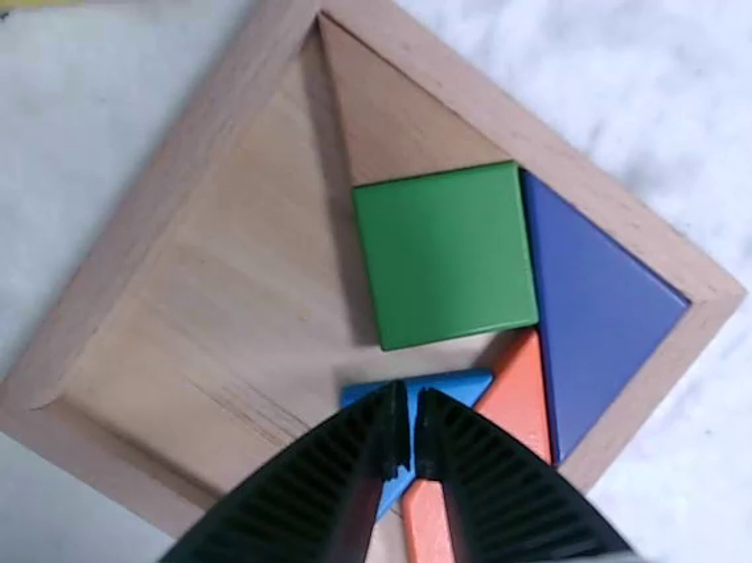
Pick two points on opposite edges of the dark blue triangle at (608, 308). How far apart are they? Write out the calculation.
Actual size ≈ 3.3 cm
Edges: (539, 317), (686, 299)
Apparent size = √((686 - 539)² + (317 - 299)²) = 148 px
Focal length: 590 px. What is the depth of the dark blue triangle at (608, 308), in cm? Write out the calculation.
Depth = focal length · actual size / apparent size = 590 · 3.3 / 148 = 13.2 cm
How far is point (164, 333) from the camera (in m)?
0.131
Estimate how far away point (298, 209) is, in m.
0.128
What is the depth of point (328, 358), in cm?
13.4
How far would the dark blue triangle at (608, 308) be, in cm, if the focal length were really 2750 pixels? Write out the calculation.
Depth = focal length · actual size / apparent size = 2750 · 3.3 / 148 = 61.3 cm
